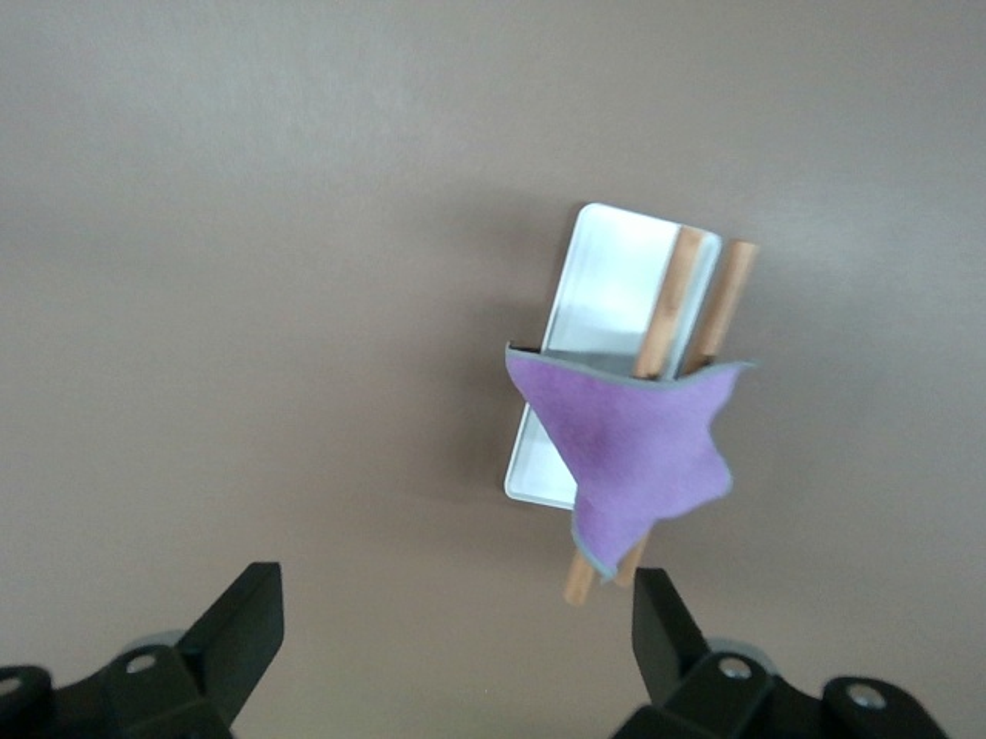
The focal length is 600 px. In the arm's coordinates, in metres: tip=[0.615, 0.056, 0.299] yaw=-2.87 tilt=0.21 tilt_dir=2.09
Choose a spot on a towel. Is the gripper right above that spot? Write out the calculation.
Towel: pixel (640, 454)
Going straight down, the gripper lands at: (461, 343)
Gap right in the picture ≈ 0.101 m
Gap up in the picture ≈ -0.036 m
Picture right, in the arm's axes = (cos(yaw), sin(yaw)) = (cos(-2.87), sin(-2.87)) = (-0.963, -0.268)
Picture up, in the arm's axes = (-sin(yaw), cos(yaw)) = (0.268, -0.963)
Move = gap right × picture right + gap up × picture up = 0.101 × (-0.963, -0.268) + (-0.036) × (0.268, -0.963) = (-0.107, 0.008) m
New position = tip + move = (0.615, 0.056) + (-0.107, 0.008) = (0.508, 0.064) m
Distance to move = √((-0.107)² + 0.008²) = 0.107 m
Lined up (within 0.02 m)? 0.107 ≥ 0.02, so no
